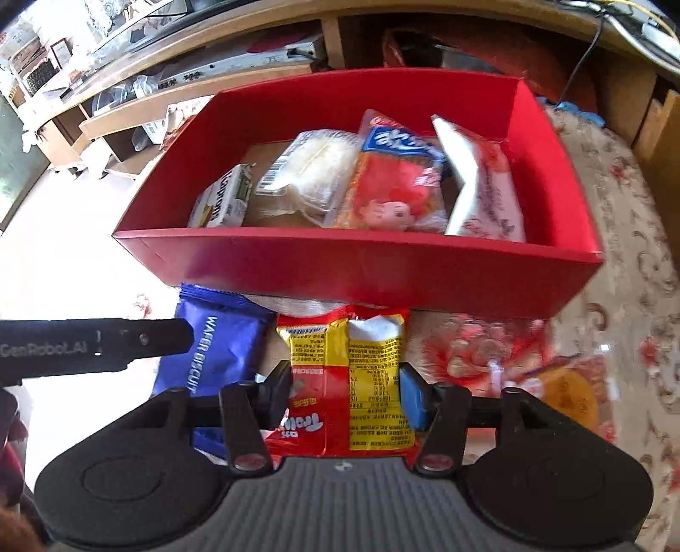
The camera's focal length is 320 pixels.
[request] Looking at this photo, what's the depth of the spot at pixel (220, 484)?
Options: 4.8cm | 3.1cm
[reply] 4.8cm
[request] What is the distance between the camera and the spot at pixel (151, 352)?
Options: 2.0cm | 12.6cm | 6.8cm | 3.7cm
[reply] 12.6cm
[request] Compute the depth difference, the spot at pixel (489, 69) minus the spot at pixel (466, 104).
Options: 8.0cm | 36.0cm | 76.4cm | 17.0cm
[reply] 8.0cm
